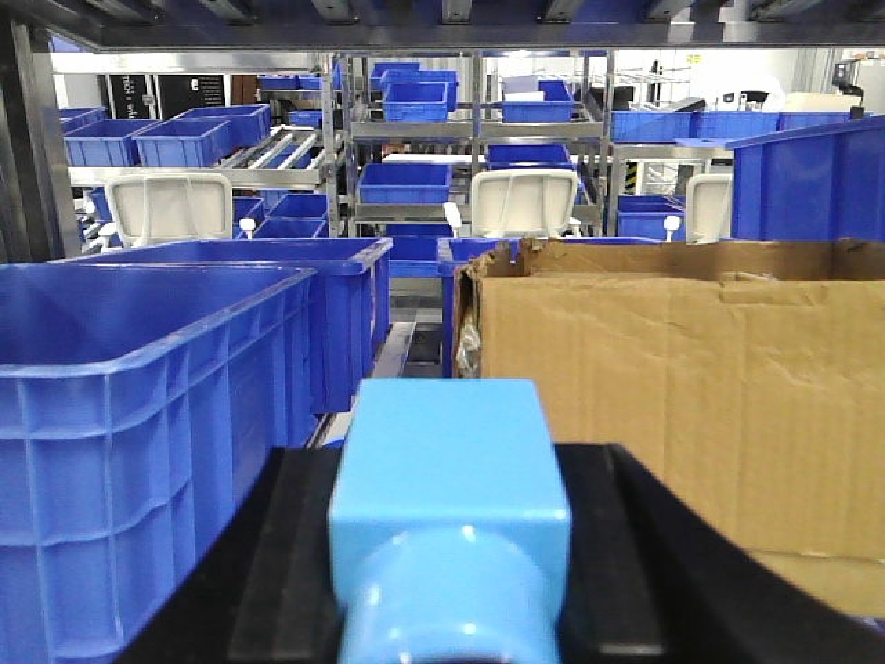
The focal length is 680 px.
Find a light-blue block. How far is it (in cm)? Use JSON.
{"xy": [450, 515], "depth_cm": 8.4}
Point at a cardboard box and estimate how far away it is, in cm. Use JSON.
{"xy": [726, 358], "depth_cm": 38.1}
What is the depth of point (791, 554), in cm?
39.3
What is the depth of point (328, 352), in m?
0.722
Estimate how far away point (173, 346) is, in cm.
33.2
